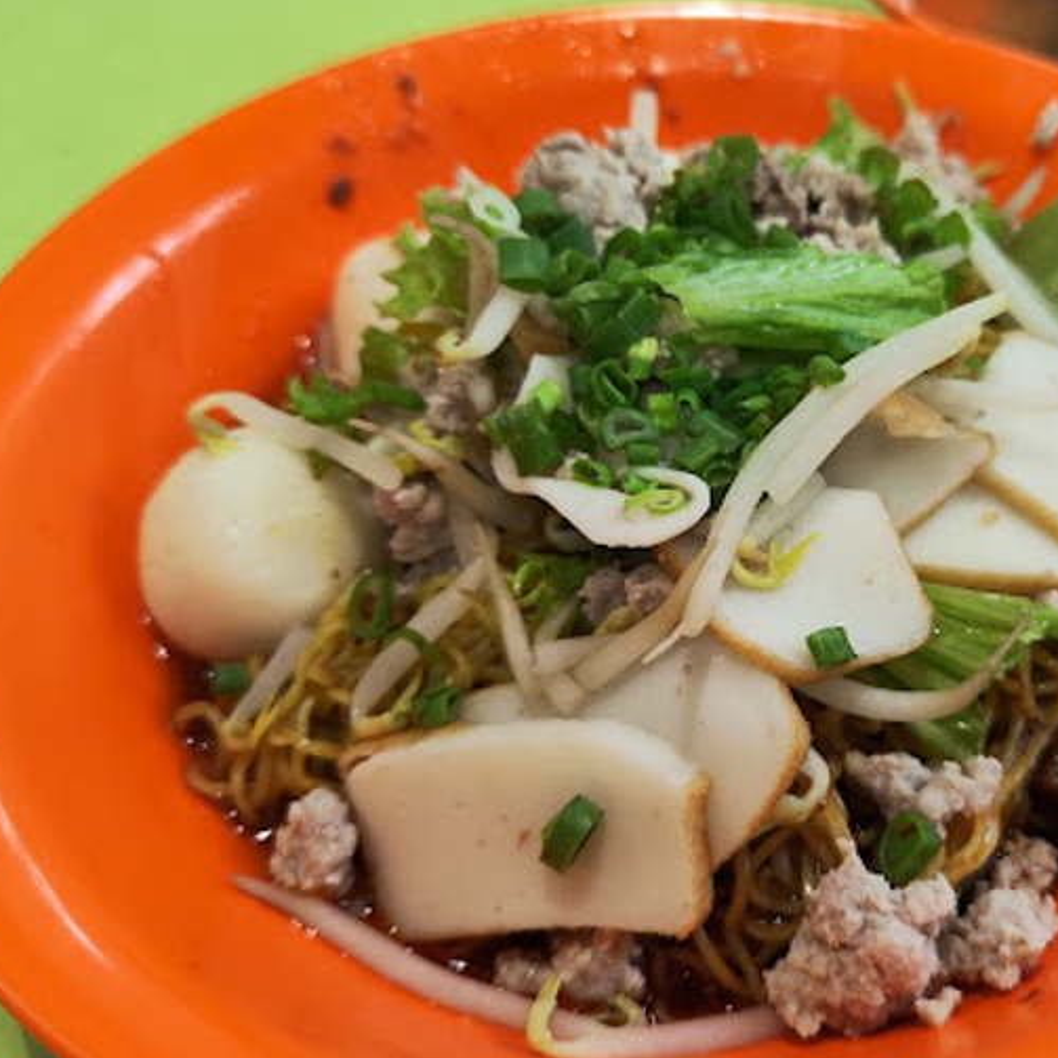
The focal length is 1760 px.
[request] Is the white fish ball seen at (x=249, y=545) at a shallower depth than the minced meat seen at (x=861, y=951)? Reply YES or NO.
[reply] NO
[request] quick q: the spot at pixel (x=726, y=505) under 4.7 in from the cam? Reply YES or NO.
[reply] NO
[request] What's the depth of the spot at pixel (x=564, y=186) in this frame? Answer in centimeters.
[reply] Its depth is about 24.3 cm.
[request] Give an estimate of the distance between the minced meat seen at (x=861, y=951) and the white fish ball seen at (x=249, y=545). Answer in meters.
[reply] They're about 0.096 m apart.
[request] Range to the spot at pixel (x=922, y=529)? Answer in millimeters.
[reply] I'd say 227 mm.
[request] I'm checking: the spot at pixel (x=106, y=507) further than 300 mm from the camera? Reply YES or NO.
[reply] NO
